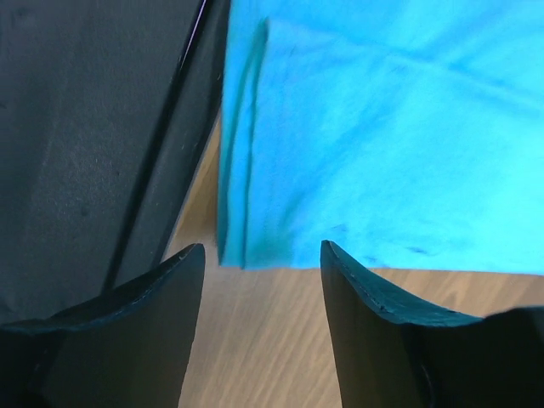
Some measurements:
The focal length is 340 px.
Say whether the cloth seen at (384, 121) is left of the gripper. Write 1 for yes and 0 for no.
0
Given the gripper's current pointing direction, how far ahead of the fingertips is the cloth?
Roughly 60 millimetres
